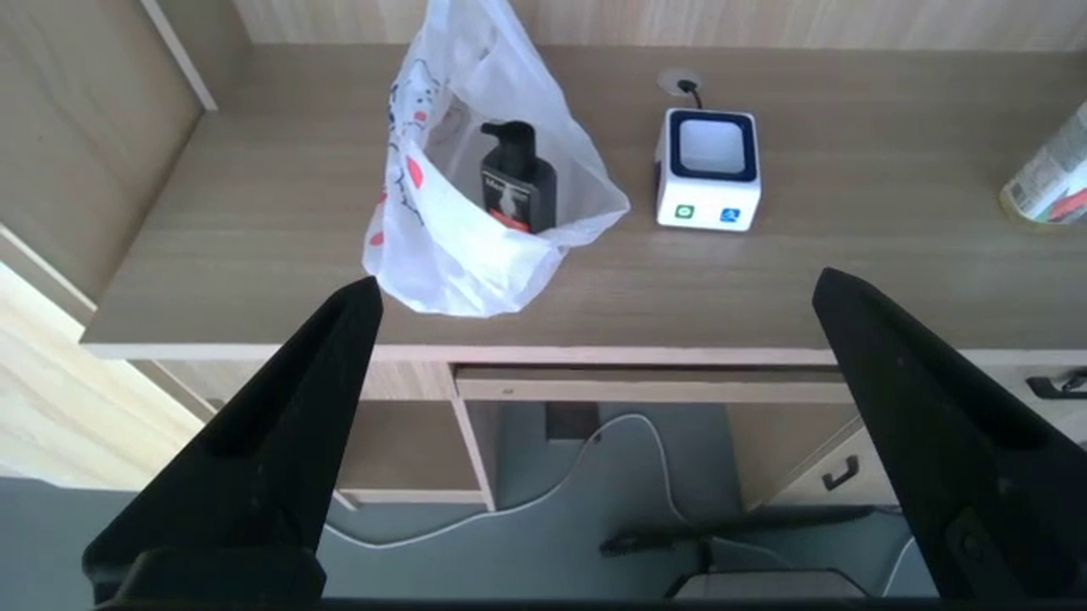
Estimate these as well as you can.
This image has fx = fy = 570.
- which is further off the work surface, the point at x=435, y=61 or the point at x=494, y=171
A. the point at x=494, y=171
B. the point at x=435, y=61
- B
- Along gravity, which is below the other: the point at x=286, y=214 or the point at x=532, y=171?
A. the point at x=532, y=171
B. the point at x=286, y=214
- B
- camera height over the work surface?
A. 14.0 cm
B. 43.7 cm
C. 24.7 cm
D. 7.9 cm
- B
